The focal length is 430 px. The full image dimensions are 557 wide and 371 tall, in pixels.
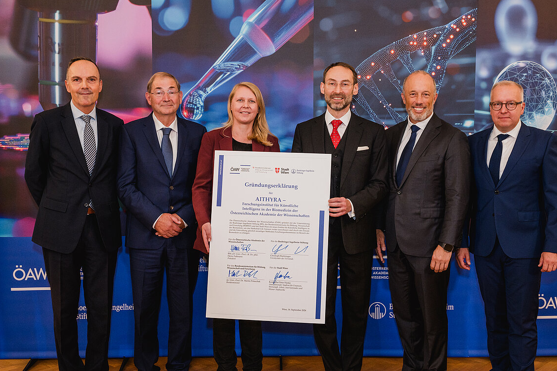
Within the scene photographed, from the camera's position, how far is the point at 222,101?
11.5 ft

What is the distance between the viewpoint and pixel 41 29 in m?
3.41

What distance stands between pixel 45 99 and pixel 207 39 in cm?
136

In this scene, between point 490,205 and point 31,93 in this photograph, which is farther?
point 31,93

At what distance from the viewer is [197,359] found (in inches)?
141

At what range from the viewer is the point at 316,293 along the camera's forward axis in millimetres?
2609

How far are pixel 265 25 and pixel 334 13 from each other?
558mm

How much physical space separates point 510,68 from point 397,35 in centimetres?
96

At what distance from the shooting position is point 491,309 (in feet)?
9.10

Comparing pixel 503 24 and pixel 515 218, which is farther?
pixel 503 24

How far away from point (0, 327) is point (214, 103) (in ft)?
8.13

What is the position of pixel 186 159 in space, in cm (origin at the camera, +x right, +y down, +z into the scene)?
(-61, -17, 290)

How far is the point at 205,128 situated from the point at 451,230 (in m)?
1.79

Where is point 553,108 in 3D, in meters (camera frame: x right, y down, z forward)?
(2.24, -0.63, 3.46)

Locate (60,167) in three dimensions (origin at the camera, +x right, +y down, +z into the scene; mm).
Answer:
(-1405, -115, 2815)

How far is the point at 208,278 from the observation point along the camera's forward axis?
8.82 feet

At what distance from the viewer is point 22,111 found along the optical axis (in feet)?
11.3

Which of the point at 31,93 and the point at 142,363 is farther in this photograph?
the point at 31,93

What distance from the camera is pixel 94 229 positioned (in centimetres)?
284

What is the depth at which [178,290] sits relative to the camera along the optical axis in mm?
2921

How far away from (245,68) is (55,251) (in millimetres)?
1910
